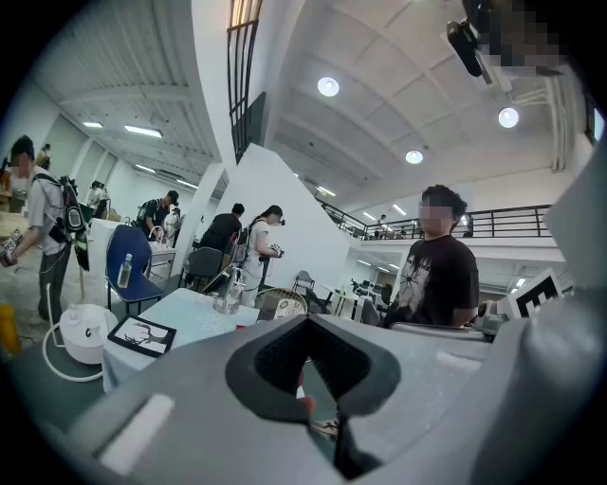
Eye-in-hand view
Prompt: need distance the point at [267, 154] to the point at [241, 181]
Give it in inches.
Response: around 42.0 in

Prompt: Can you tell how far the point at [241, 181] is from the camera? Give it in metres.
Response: around 3.222 m

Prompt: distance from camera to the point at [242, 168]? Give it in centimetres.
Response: around 324.1 cm

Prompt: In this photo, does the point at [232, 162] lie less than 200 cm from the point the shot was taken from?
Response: no

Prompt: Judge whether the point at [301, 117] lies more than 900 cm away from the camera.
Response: no

